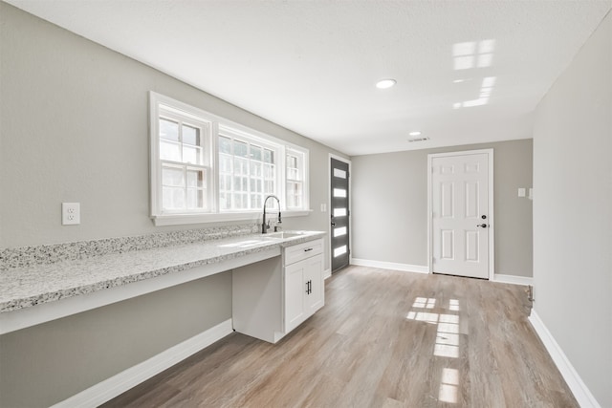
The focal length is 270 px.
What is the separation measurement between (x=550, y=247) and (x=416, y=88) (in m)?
1.81

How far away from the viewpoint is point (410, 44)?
171 centimetres

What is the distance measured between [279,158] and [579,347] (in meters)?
3.15

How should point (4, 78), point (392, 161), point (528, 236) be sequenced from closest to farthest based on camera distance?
1. point (4, 78)
2. point (528, 236)
3. point (392, 161)

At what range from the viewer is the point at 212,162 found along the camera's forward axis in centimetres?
243

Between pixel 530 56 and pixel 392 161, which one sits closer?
pixel 530 56

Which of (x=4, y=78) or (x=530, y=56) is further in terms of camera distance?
(x=530, y=56)

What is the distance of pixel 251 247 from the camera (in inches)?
80.0

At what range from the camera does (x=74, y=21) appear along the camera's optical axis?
4.97 ft

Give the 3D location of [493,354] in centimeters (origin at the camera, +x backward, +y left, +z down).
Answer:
(-220, -155, 124)

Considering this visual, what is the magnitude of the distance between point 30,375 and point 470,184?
5323 mm

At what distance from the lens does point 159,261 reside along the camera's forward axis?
1576 mm

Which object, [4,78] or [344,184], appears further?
[344,184]

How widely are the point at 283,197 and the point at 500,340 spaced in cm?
267

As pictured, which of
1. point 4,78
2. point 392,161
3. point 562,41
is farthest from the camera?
point 392,161

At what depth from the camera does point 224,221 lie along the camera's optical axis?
2.57 metres

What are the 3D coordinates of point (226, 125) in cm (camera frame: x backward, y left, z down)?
(-263, 79, -77)

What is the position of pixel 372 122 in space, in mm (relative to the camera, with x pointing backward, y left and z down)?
(-3324, -828, -1013)

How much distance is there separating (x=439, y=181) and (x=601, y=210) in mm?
3263

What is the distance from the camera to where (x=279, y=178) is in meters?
3.48

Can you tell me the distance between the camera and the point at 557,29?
5.13 feet

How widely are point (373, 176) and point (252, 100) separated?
3.25 metres

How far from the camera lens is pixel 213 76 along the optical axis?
2137 millimetres
